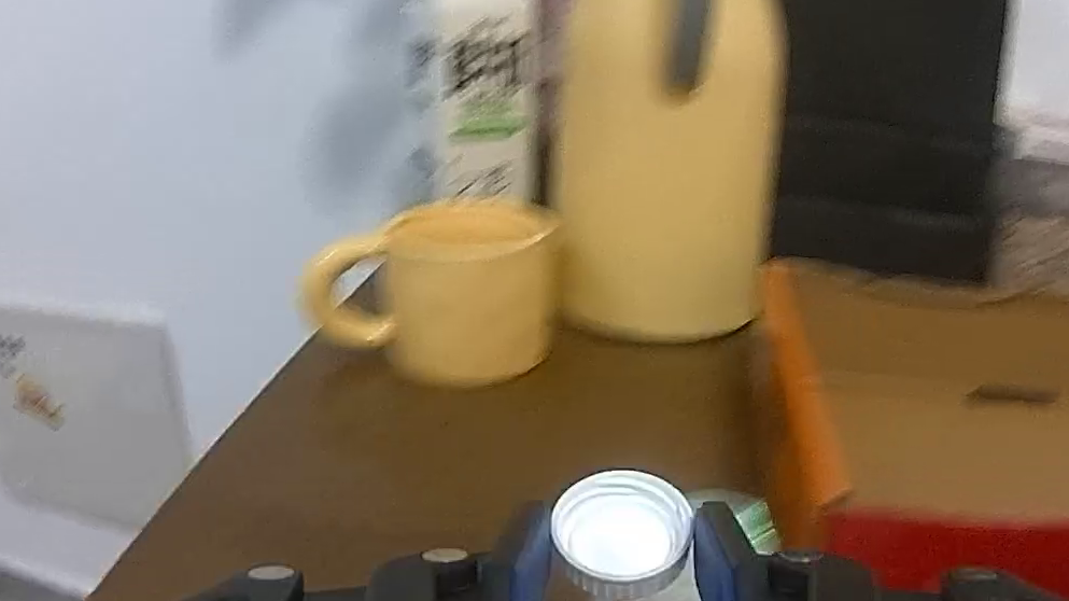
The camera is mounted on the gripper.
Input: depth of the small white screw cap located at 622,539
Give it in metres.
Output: 0.142 m
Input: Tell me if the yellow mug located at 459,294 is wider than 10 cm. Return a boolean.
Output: true
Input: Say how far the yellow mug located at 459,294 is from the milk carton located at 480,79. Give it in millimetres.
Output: 194 mm
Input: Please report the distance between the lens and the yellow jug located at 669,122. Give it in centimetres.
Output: 44.8 cm
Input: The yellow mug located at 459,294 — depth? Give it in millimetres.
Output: 415 mm
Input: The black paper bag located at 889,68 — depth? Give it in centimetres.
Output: 56.7 cm
